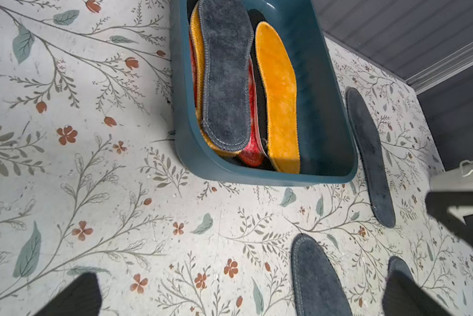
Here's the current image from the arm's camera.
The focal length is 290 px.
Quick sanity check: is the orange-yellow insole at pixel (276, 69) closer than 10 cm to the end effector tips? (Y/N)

N

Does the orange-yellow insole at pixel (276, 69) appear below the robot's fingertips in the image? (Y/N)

N

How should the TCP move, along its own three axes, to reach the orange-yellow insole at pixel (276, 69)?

5.2 cm right; 3.7 cm down; 34.0 cm forward

